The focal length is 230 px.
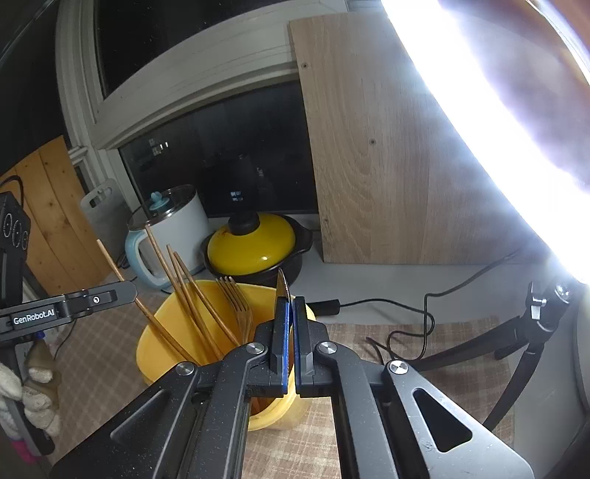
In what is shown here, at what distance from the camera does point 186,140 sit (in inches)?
17.83

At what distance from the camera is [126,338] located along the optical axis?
0.323 meters

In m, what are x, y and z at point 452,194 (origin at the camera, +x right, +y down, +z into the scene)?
(0.241, -0.075, 0.271)

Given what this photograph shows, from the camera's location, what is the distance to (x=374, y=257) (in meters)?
0.368

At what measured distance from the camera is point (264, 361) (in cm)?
7.5

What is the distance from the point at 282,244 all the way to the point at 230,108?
0.977 feet

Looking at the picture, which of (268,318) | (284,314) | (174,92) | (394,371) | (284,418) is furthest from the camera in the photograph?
(174,92)

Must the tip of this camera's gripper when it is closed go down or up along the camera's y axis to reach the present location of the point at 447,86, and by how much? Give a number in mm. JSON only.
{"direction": "up", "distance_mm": 109}

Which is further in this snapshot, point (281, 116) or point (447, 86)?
point (281, 116)

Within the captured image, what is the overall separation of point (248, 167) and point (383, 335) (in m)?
0.414

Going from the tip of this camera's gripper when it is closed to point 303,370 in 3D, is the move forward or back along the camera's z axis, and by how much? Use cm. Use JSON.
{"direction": "back", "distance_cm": 6.0}

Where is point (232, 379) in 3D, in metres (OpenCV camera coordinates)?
(-0.019, 0.043, 0.062)

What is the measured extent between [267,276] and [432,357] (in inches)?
9.18

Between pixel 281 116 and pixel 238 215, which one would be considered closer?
pixel 238 215

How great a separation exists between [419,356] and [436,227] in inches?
7.77

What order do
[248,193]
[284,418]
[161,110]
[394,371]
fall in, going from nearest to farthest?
[394,371]
[284,418]
[161,110]
[248,193]

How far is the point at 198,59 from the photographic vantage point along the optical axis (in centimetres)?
27.5

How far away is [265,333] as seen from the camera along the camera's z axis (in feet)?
0.300

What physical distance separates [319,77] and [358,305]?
329mm

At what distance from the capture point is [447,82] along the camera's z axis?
6.4cm

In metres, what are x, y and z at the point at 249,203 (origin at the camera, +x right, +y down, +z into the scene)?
(-0.101, -0.100, 0.533)

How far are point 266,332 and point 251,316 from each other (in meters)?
0.118

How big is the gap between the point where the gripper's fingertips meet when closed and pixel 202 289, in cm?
11.5

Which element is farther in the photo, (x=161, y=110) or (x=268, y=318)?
(x=161, y=110)

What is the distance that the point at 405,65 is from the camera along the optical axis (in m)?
0.200

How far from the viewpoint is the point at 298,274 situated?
1.226 ft

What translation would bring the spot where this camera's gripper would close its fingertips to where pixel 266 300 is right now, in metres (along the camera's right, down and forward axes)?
(-0.022, 0.011, 0.059)
